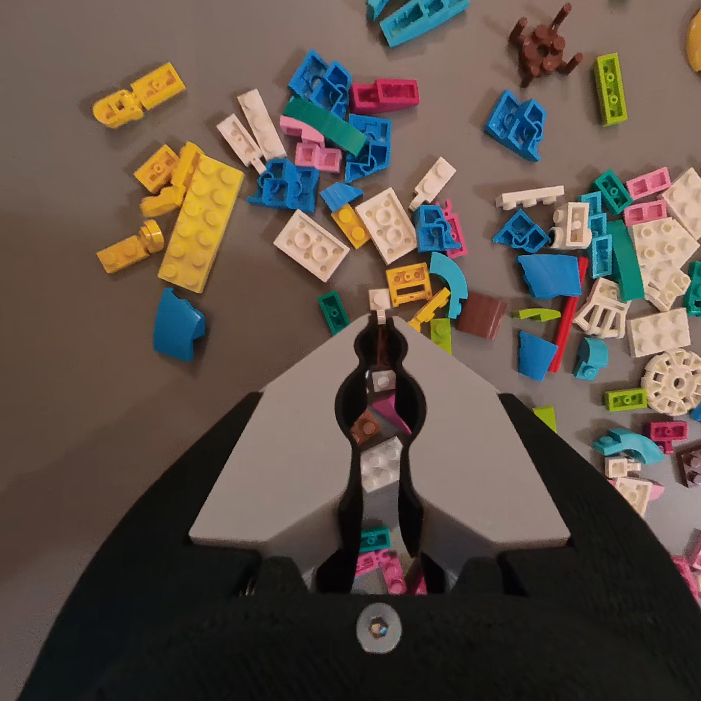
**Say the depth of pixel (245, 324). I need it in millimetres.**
Maybe 160 mm.

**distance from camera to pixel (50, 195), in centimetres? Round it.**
It's 16 cm away.

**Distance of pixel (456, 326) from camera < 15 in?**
Yes.

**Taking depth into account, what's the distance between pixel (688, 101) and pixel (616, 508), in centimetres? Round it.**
I get 17 cm.

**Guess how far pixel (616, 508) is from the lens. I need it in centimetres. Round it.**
Pixel (616, 508) sits about 6 cm away.

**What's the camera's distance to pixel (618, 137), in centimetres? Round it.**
15 cm, roughly.

